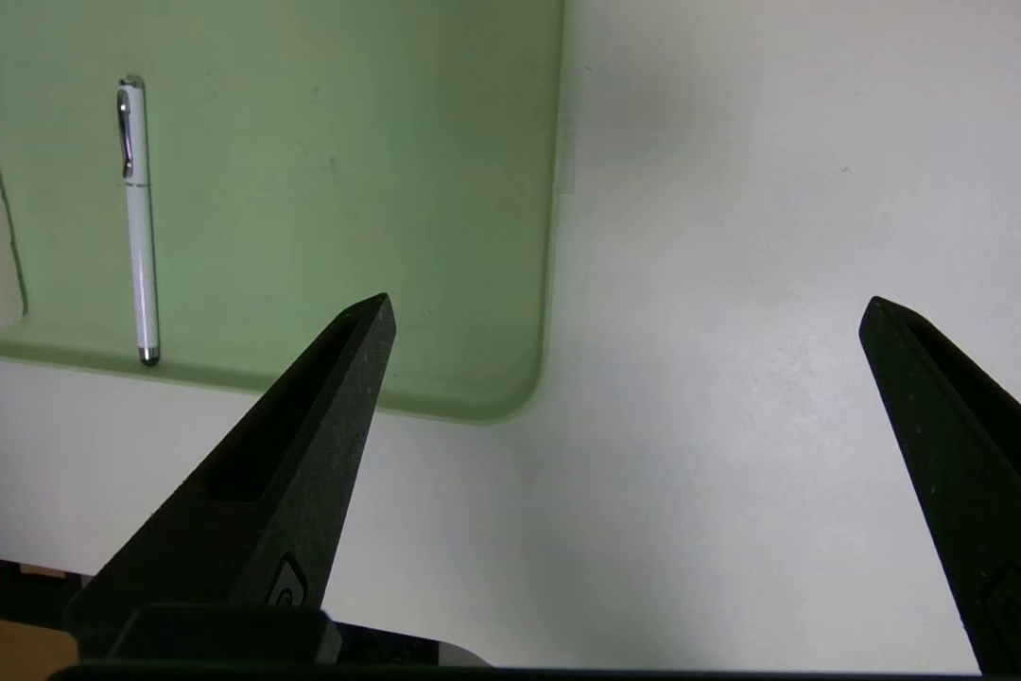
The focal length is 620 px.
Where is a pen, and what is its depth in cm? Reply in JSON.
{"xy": [132, 119], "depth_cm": 28.8}
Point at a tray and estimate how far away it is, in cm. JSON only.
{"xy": [351, 116], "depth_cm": 28.2}
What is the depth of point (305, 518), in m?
0.09
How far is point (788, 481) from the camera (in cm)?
29.1
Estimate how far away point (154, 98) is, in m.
0.29
